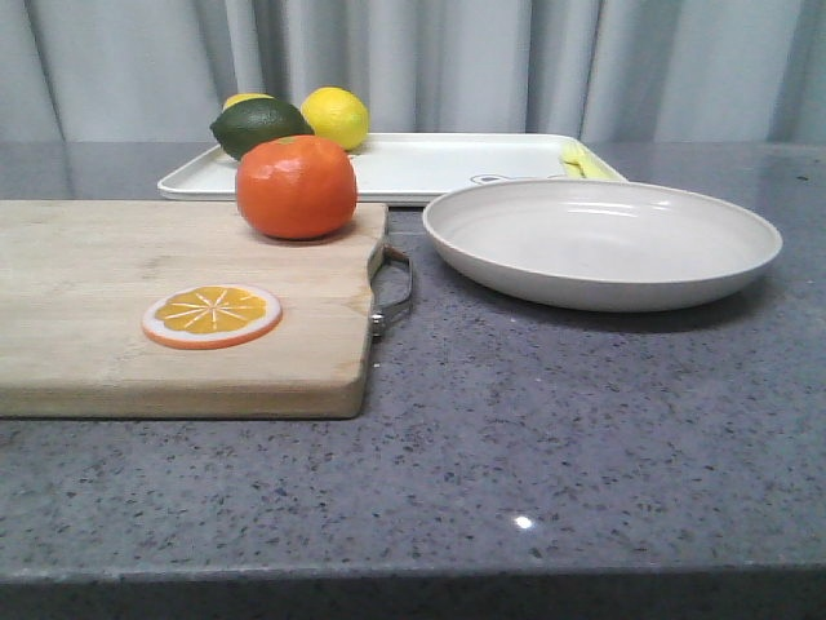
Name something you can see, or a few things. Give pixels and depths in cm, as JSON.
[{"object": "beige round plate", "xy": [679, 242], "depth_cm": 40.6}, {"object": "orange toy mandarin", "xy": [291, 186], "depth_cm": 34.3}, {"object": "grey curtain", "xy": [72, 71], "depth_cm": 74.1}, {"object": "metal cutting board handle", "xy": [383, 253], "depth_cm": 37.8}]
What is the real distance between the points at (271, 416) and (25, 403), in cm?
9.0
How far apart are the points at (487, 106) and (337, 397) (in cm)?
59.1
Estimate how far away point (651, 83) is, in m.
0.782
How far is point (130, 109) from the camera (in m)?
0.748
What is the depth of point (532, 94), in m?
0.782
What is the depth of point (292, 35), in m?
0.733
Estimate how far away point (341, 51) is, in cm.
79.9
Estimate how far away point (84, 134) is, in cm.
75.4
